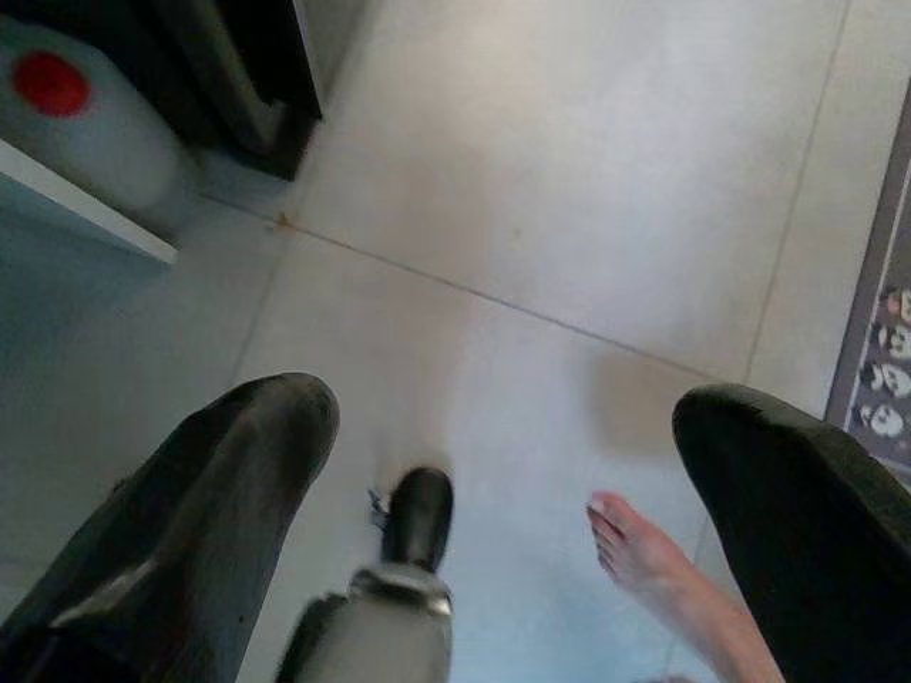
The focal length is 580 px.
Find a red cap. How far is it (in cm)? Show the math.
Position in the image: (57, 86)
Edge pixels: (33, 107), (70, 64)
Size in the image = √((70 − 33)² + (107 − 64)²) = 57 px
Real size ≈ 4.3 cm
Distance from the camera = focal length × real size / size in the image = 580 × 4.3 / 57 = 43.8 cm
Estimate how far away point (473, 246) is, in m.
0.69
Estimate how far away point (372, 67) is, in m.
0.69
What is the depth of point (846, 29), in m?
0.78
